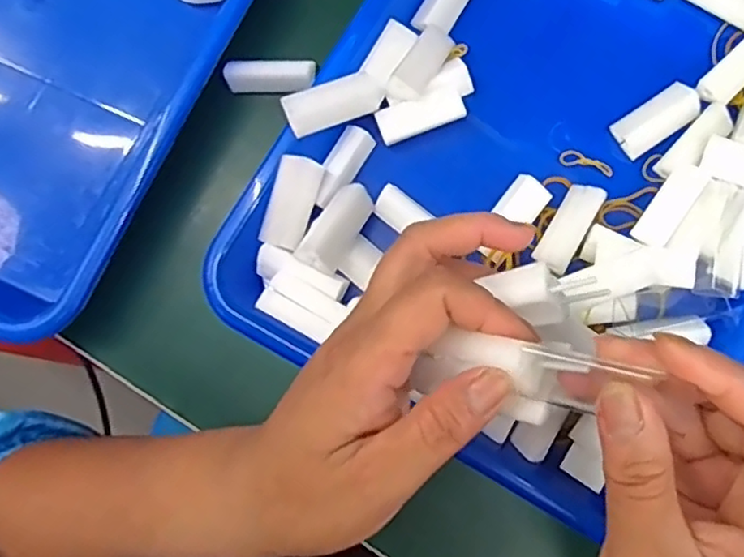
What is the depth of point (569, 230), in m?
0.309
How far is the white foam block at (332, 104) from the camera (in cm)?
31.1
